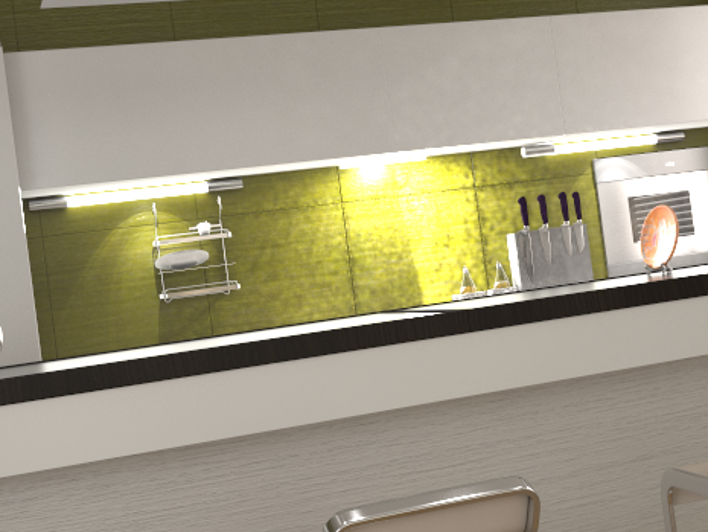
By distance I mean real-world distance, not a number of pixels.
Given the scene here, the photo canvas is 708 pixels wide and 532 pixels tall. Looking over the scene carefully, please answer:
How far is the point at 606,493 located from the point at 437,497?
3.75ft

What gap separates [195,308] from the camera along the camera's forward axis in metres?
4.73

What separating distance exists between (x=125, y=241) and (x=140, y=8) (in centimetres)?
81

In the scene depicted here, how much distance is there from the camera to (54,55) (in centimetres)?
430

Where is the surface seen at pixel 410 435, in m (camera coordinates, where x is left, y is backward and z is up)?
(-0.14, -3.24, -0.40)

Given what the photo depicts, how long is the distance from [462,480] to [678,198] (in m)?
2.36

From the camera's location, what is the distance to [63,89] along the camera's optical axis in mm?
4308

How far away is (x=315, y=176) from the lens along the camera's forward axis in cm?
487

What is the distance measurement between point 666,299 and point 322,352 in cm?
86

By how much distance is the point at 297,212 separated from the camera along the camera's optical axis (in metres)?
4.84

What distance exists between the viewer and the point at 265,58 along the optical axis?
4490 mm

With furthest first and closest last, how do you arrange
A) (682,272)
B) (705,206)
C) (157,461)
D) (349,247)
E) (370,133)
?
(705,206) > (349,247) > (370,133) > (682,272) > (157,461)

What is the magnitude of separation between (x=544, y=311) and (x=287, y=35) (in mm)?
1772

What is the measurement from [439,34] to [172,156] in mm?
1020

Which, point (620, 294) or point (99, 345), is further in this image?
point (99, 345)

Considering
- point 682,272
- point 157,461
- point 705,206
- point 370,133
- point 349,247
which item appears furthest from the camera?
point 705,206

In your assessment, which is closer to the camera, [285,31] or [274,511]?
[274,511]

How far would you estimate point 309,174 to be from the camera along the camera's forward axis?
15.9 feet

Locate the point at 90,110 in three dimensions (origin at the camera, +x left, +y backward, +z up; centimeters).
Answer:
(83, -433, 49)

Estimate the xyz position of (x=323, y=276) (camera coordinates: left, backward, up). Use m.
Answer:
(0.11, -4.86, -0.04)

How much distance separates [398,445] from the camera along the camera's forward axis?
3.23 meters

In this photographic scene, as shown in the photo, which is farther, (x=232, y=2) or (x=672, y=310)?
(x=232, y=2)

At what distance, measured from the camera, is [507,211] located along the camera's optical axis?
5.07 meters
